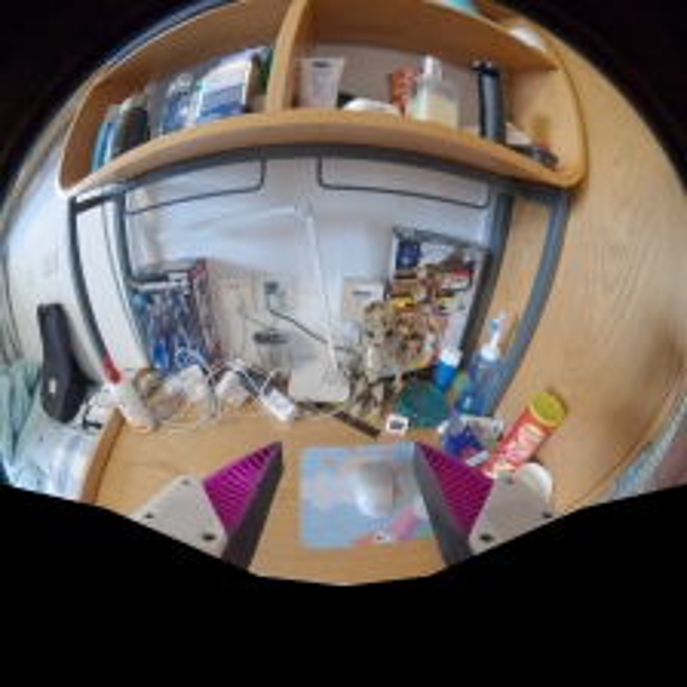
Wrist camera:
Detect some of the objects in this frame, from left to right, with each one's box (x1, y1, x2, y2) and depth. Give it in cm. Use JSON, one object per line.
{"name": "white bottle with red cap", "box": [104, 359, 153, 432], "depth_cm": 40.9}
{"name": "model kit box", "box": [129, 258, 221, 374], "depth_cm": 49.3}
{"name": "white desk lamp", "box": [156, 205, 350, 402], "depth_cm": 63.9}
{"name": "white power strip", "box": [233, 359, 301, 423], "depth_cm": 54.8}
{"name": "blue mouse pad", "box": [301, 442, 432, 549], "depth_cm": 37.8}
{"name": "gold robot figurine", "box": [350, 301, 402, 420], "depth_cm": 50.3}
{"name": "white computer mouse", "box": [356, 460, 396, 518], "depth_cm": 39.0}
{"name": "model kit box", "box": [386, 227, 488, 368], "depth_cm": 51.3}
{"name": "teal round container", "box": [396, 383, 448, 429], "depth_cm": 57.1}
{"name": "clear blue pump bottle", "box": [454, 313, 506, 414], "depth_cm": 51.3}
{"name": "red chip canister", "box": [482, 393, 564, 478], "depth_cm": 34.4}

